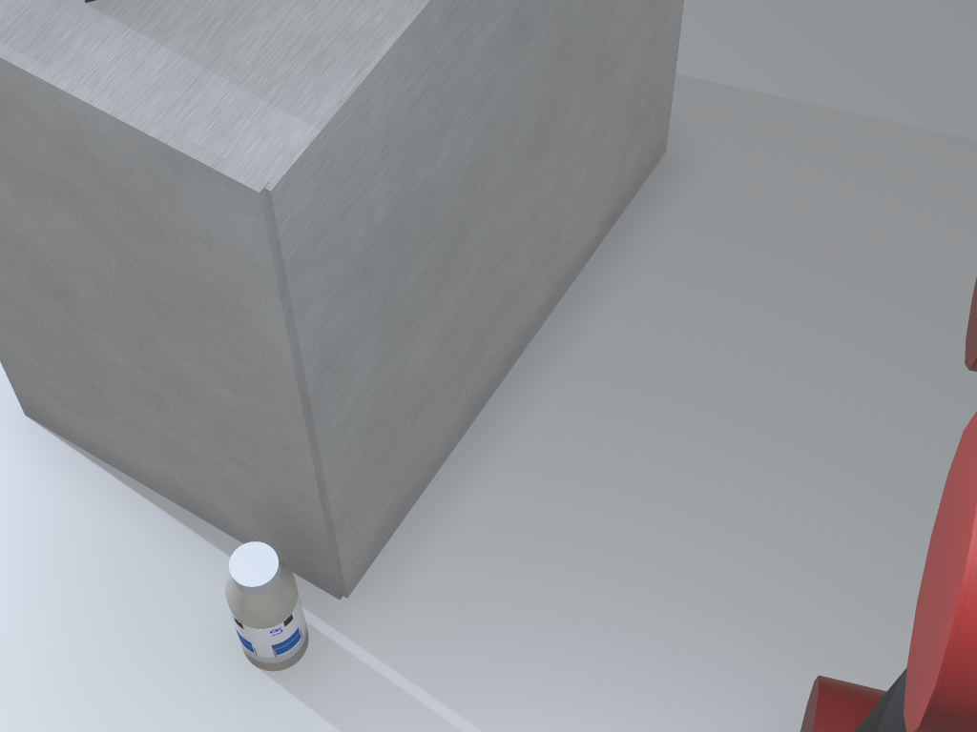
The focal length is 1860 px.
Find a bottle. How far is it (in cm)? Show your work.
Pixel: (265, 607)
Opposite edges: (232, 614), (298, 597)
Size in the image = √((298 - 232)² + (614 - 597)²) = 68 px
Actual size ≈ 4.2 cm
Depth = focal length · actual size / size in the image = 1860 · 4.2 / 68 = 114.9 cm
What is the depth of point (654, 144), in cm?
138.6
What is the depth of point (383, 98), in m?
0.906
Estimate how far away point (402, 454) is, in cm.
119.9
